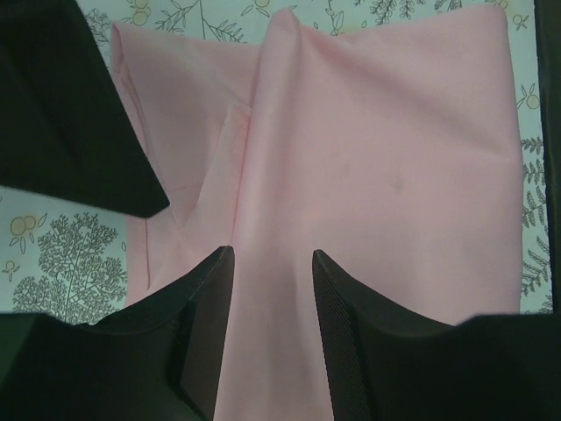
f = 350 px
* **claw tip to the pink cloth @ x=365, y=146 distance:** 9 centimeters
